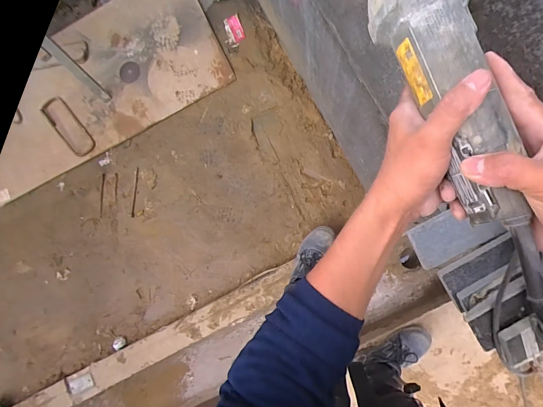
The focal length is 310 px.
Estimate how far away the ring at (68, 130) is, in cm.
145.4
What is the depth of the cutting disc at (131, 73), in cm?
142.2
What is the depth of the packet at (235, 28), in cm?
136.1
